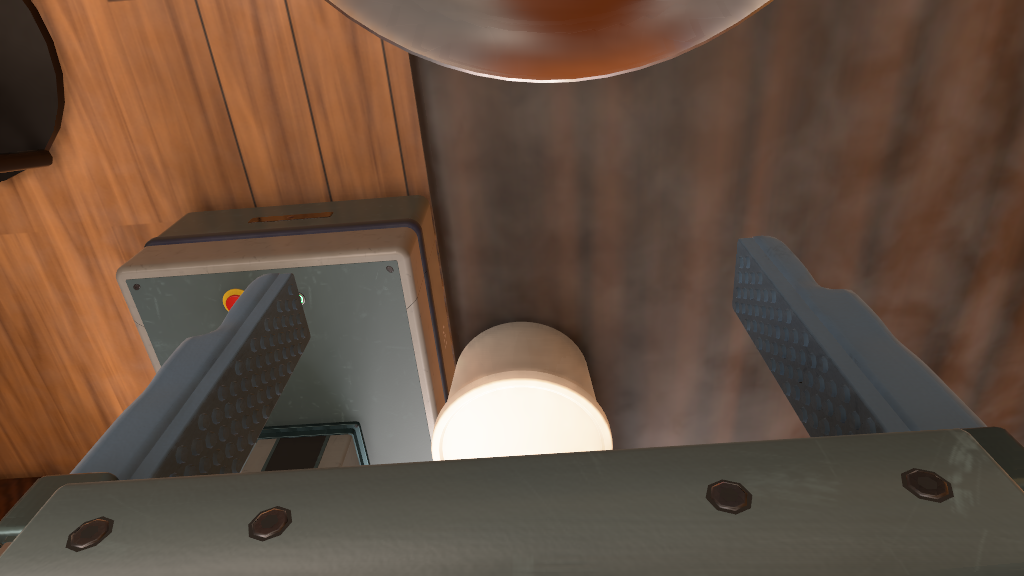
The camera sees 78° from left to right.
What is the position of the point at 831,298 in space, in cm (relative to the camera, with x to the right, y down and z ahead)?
(6.3, 0.2, 12.6)

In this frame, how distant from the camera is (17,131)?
107.4cm

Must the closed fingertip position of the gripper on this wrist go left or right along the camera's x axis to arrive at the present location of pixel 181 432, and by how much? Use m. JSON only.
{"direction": "left", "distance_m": 0.057}

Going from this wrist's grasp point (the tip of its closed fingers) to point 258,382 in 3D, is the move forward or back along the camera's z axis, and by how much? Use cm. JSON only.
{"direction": "back", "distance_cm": 2.8}

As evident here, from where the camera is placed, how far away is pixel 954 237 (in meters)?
0.41

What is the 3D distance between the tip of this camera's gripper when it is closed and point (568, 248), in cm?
26.1

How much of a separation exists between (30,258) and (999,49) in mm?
1468

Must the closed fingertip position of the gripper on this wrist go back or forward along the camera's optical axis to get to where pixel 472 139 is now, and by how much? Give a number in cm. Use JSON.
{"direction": "forward", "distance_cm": 22.4}

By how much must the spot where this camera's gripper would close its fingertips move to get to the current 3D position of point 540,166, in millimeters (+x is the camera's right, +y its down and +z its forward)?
(17, -76, 231)

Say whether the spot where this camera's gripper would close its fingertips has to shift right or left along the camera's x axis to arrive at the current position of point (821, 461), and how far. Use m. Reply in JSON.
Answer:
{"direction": "right", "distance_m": 0.034}

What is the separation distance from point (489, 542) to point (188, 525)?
1.36 inches

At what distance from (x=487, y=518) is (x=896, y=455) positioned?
4.6cm

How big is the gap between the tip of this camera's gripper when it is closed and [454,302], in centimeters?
28.3

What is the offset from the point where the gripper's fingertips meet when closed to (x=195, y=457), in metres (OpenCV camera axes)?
(-0.056, 0.029, -0.053)

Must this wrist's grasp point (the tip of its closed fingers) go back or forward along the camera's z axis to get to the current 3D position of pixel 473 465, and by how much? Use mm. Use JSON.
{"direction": "back", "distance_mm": 88}

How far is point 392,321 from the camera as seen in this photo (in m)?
0.96

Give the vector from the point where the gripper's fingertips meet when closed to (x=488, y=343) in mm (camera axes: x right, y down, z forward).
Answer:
(-17, 37, 266)

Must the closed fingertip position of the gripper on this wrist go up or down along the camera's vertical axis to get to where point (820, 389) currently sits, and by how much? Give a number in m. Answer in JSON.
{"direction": "down", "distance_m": 0.018}

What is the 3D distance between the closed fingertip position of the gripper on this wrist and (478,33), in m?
0.18

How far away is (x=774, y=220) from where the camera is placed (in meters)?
0.41
